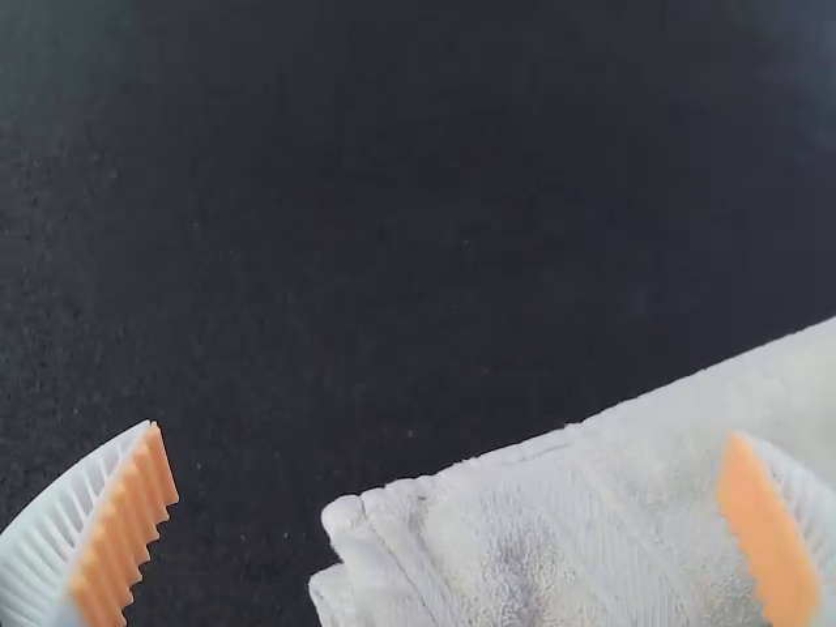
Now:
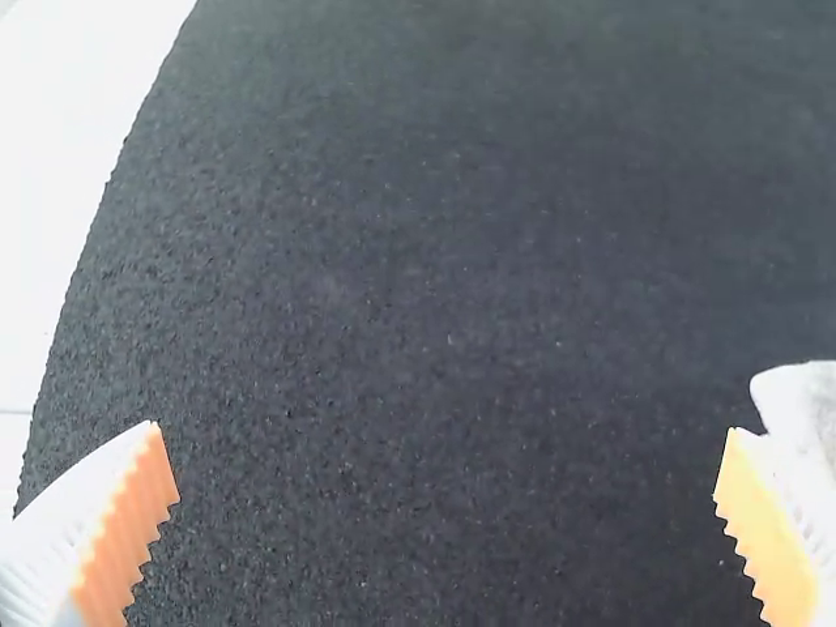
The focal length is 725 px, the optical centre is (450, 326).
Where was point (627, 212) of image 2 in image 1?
[288, 205]
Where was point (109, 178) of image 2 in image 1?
out of view
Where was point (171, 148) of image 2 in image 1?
out of view
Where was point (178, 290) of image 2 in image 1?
out of view
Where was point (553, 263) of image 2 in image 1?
[199, 285]
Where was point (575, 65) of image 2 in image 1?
[257, 37]
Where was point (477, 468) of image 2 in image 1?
hidden
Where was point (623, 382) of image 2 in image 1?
[273, 417]
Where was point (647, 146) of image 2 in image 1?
[323, 119]
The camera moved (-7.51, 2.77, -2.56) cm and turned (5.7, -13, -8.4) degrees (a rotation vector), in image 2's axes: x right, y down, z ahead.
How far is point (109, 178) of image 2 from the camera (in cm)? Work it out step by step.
Same point in image 1: out of view, so can't triangulate
Depth by eye: about 32.5 cm
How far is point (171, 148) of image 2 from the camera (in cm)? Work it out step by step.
Same point in image 1: out of view, so can't triangulate
Depth by eye: about 33.8 cm
